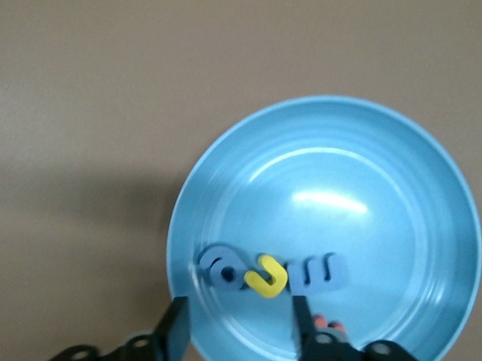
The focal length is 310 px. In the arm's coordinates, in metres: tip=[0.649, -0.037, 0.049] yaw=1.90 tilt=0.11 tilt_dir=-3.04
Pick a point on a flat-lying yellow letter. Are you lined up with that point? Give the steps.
Flat-lying yellow letter: at (279, 281)
Going straight down, the gripper lands at: (242, 286)
Offset right in the image ≈ 0.024 m
Offset up in the image ≈ 0.005 m
Image right, in the arm's axes = (cos(yaw), sin(yaw)) = (cos(1.90), sin(1.90)) = (-0.323, 0.946)
Image up, in the arm's axes = (-sin(yaw), cos(yaw)) = (-0.946, -0.323)
Move = offset right × image right + offset up × image up = 0.024 × (-0.323, 0.946) + 0.005 × (-0.946, -0.323) = (-0.012, 0.021) m
Goal = tip + move = (0.649, -0.037) + (-0.012, 0.021) = (0.637, -0.016) m
Length of the move = √((-0.012)² + 0.021²) = 0.024 m
Lined up (within 0.02 m)? 0.024 ≥ 0.02, so no
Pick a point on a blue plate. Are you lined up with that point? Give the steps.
Blue plate: at (388, 162)
Going straight down, the gripper lands at: (242, 286)
Offset right in the image ≈ 0.100 m
Offset up in the image ≈ 0.081 m
Image right, in the arm's axes = (cos(yaw), sin(yaw)) = (cos(1.90), sin(1.90)) = (-0.323, 0.946)
Image up, in the arm's axes = (-sin(yaw), cos(yaw)) = (-0.946, -0.323)
Move = offset right × image right + offset up × image up = 0.100 × (-0.323, 0.946) + 0.081 × (-0.946, -0.323) = (-0.109, 0.068) m
Goal = tip + move = (0.649, -0.037) + (-0.109, 0.068) = (0.540, 0.031) m
Length of the move = √((-0.109)² + 0.068²) = 0.128 m
Lined up (within 0.02 m)? 0.128 ≥ 0.02, so no
